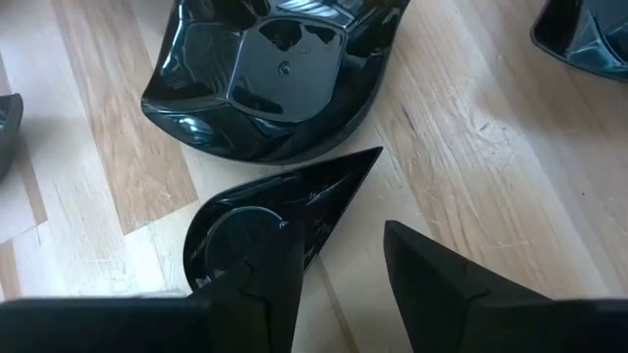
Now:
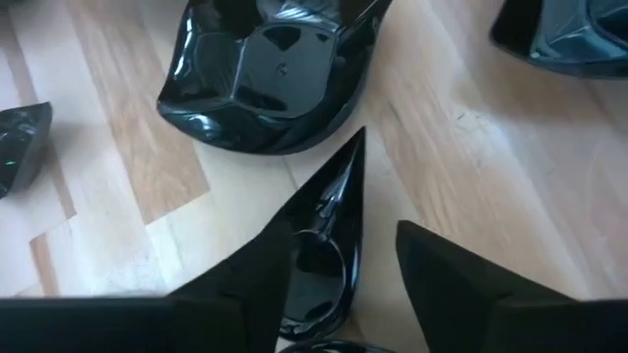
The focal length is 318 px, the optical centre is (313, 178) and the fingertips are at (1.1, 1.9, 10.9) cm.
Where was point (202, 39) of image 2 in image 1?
[194, 29]
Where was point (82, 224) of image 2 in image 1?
[54, 230]
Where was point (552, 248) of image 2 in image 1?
[587, 279]
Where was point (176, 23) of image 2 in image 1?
[167, 11]
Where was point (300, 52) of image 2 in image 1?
[306, 49]
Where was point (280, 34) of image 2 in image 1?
[285, 28]
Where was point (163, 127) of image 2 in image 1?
[148, 127]
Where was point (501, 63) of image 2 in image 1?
[531, 68]
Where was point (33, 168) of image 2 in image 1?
[3, 165]
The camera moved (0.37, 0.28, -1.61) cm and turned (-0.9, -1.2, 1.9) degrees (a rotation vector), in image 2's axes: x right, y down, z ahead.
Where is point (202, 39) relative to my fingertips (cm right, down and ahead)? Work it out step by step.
Match in image 1: (194, 29)
Lens distortion: small
With the camera's turn undone = (194, 29) rotated by (0.9, 1.2, -1.9) degrees = (196, 28)
Shift in y = 28 - 39 = -11 px
Pixels from centre = 28 - 178 = -150 px
Depth = (focal length * move down - pixels from centre * move ahead) / shift = (318 * 0.28 - (-150) * (-1.61)) / (-11) = (89.04 - 241.5) / (-11) = -152.46 / (-11) = 13.9 cm
Right of the camera = (x - centre x) * depth / focal length = (202 - 313) * 13.9 / 318 = -4.9 cm
Down from the camera = (y - centre y) * depth / focal length = (39 - 178) * 13.9 / 318 = -6.1 cm
Offset = (right, down, depth) - fingertips = (-4.9, -6.1, 13.9) - (1.1, 1.9, 10.9) = (-6.0, -8.0, 3.0) cm
Would closing now pinch that exact spot? no
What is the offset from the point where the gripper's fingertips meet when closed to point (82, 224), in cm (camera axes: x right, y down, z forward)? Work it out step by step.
Match in image 1: (54, 230)
Lens distortion: small
With the camera's turn undone = (54, 230) rotated by (0.9, 1.2, -1.9) degrees = (67, 232)
Shift in x = 67 - 82 = -15 px
Pixels from centre = 67 - 313 = -246 px
Depth = (focal length * move right - pixels from centre * move ahead) / shift = (318 * 0.37 - (-246) * (-1.61)) / (-15) = (117.66 - 396.06) / (-15) = -278.4 / (-15) = 18.6 cm
Right of the camera ~ -13.7 cm
Down from the camera ~ 2.7 cm
Offset = (right, down, depth) - fingertips = (-13.7, 2.7, 18.6) - (1.1, 1.9, 10.9) = (-14.8, 0.8, 7.7) cm
Would closing now pinch that exact spot? no
